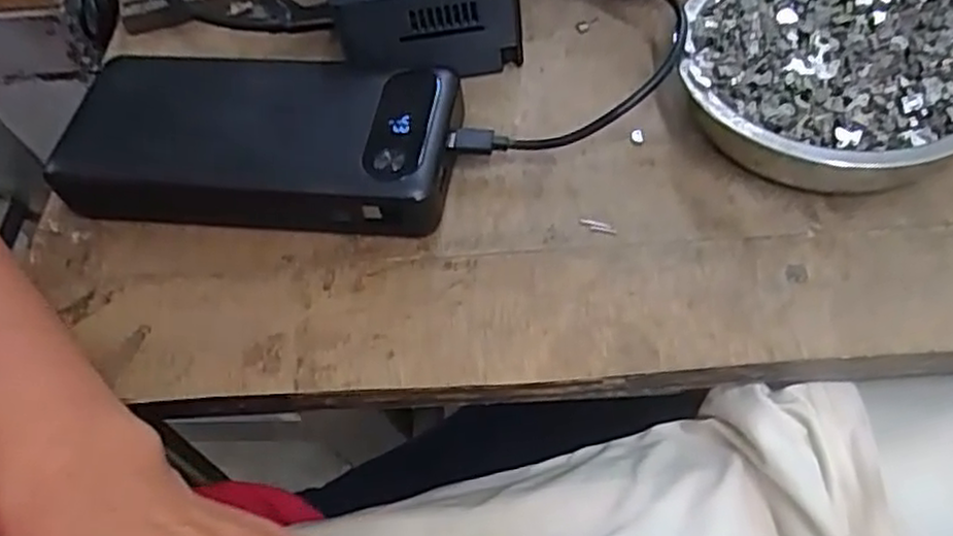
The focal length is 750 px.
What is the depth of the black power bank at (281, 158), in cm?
29.8
